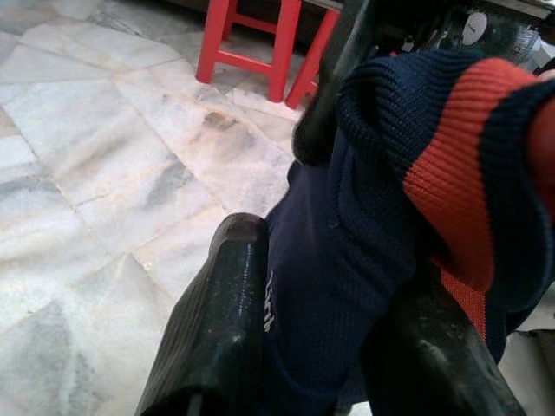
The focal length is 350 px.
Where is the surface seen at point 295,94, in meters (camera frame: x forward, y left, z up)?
(1.360, -0.046, 0.443)

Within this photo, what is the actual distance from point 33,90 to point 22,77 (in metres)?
0.071

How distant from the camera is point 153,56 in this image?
132.0 cm

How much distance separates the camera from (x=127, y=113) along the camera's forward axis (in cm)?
111.8

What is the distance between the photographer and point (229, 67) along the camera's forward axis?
141.4 cm

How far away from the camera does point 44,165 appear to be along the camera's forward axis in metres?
0.929

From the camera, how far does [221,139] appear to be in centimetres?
117.1

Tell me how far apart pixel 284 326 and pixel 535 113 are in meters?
0.061

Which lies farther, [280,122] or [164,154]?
[280,122]

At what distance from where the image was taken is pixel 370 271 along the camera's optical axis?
0.195 feet

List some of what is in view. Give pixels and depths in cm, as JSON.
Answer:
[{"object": "navy knit", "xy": [347, 260], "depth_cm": 6.1}]

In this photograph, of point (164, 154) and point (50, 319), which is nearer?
point (50, 319)

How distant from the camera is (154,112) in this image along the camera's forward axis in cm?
115.4

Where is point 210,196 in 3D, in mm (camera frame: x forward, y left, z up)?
(1025, 213, 34)

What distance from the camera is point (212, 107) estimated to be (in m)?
1.251

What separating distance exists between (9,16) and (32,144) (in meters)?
0.648

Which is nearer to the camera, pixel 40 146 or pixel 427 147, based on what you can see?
pixel 427 147

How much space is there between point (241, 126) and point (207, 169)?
0.816ft
